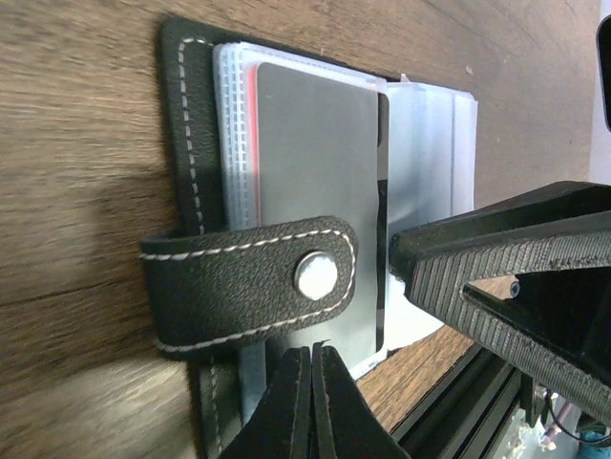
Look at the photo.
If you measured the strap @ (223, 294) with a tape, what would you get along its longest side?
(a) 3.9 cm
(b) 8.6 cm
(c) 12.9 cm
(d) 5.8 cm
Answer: (a) 3.9 cm
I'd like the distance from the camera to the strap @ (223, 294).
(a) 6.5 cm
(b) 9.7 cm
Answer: (a) 6.5 cm
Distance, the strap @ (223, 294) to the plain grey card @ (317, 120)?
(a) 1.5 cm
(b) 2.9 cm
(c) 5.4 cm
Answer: (c) 5.4 cm
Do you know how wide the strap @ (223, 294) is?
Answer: 2.1 cm
